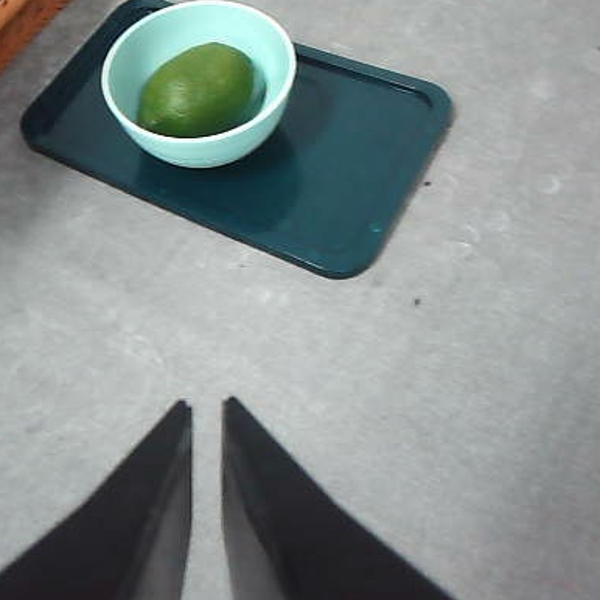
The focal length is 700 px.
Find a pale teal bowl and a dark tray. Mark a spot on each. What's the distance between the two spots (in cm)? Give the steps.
Pale teal bowl: pixel (179, 27), depth ≈ 45.8 cm
Dark tray: pixel (317, 198), depth ≈ 43.9 cm
Difference in the image plane ≈ 14.3 cm
Depth difference = 45.8 - 43.9 = 1.9 cm
Straight-line distance = √(difference in the image plane² + depth difference²) = √(14.3² + 1.9²) = 14.4 cm
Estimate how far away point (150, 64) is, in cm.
45.7
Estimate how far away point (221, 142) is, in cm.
40.3
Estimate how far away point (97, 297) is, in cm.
42.4
